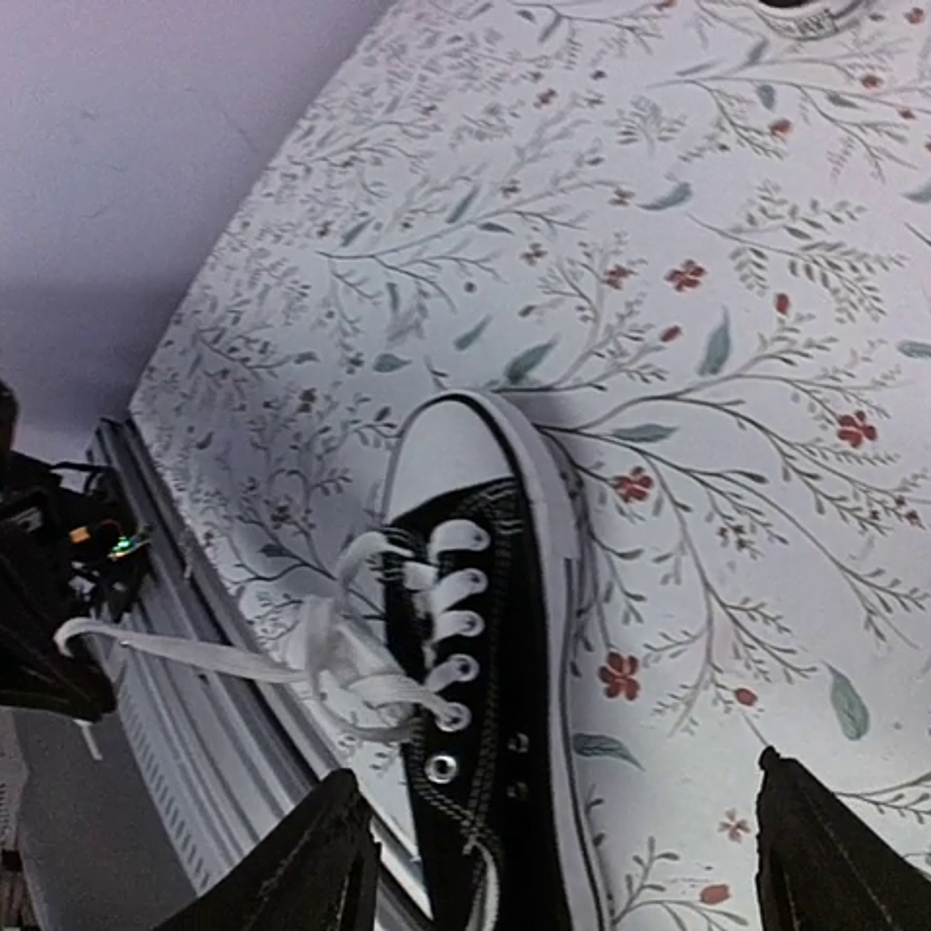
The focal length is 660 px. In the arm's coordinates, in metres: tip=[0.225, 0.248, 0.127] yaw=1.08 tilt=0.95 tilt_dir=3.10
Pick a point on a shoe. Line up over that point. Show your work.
Shoe: at (478, 544)
Spot straight below the gripper: (766, 744)
Offset right in the image ≈ -0.087 m
Offset up in the image ≈ 0.074 m
Image right, in the arm's axes = (cos(yaw), sin(yaw)) = (cos(1.08), sin(1.08)) = (0.471, 0.882)
Image up, in the arm's axes = (-sin(yaw), cos(yaw)) = (-0.882, 0.471)
Move = offset right × image right + offset up × image up = -0.087 × (0.471, 0.882) + 0.074 × (-0.882, 0.471) = (-0.106, -0.042) m
New position = tip + move = (0.225, 0.248) + (-0.106, -0.042) = (0.119, 0.206) m
Length of the move = √((-0.106)² + (-0.042)²) = 0.114 m
Already lined up (within 0.02 m)? 0.114 ≥ 0.02, so no
